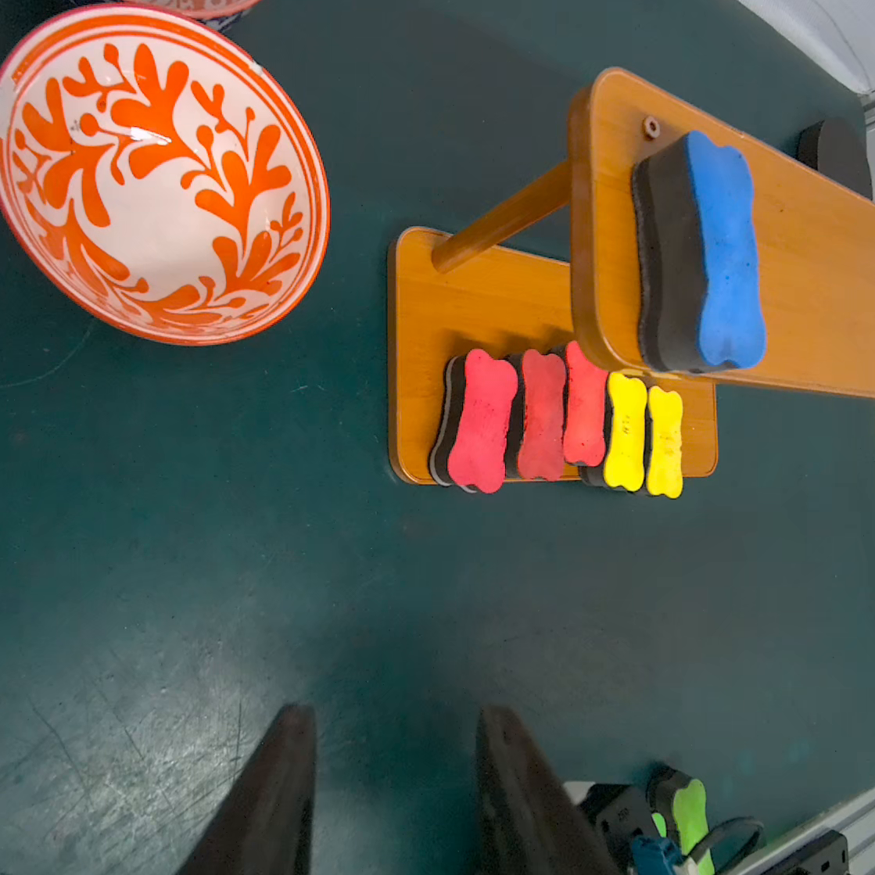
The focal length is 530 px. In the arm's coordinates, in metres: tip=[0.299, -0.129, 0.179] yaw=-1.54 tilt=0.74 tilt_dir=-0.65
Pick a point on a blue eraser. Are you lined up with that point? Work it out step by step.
Blue eraser: at (690, 184)
Where the gripper would land if lowered vertically: (214, 586)
Offset right in the image ≈ 0.109 m
Offset up in the image ≈ 0.130 m
Image right, in the arm's axes = (cos(yaw), sin(yaw)) = (cos(-1.54), sin(-1.54)) = (0.031, -1.000)
Image up, in the arm's axes = (-sin(yaw), cos(yaw)) = (1.000, 0.031)
Move = offset right × image right + offset up × image up = 0.109 × (0.031, -1.000) + 0.130 × (1.000, 0.031) = (0.133, -0.105) m
New position = tip + move = (0.299, -0.129) + (0.133, -0.105) = (0.432, -0.234) m
Length of the move = √(0.133² + (-0.105)²) = 0.169 m
Lined up (within 0.02 m)? 0.169 ≥ 0.02, so no
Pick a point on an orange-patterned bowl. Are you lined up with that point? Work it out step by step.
Orange-patterned bowl: at (159, 180)
Where the gripper would land if lowered vertically: (214, 586)
Offset right in the image ≈ -0.030 m
Offset up in the image ≈ 0.166 m
Image right, in the arm's axes = (cos(yaw), sin(yaw)) = (cos(-1.54), sin(-1.54)) = (0.031, -1.000)
Image up, in the arm's axes = (-sin(yaw), cos(yaw)) = (1.000, 0.031)
Move = offset right × image right + offset up × image up = -0.030 × (0.031, -1.000) + 0.166 × (1.000, 0.031) = (0.165, 0.035) m
New position = tip + move = (0.299, -0.129) + (0.165, 0.035) = (0.464, -0.094) m
Length of the move = √(0.165² + 0.035²) = 0.169 m
Lined up (within 0.02 m)? 0.169 ≥ 0.02, so no
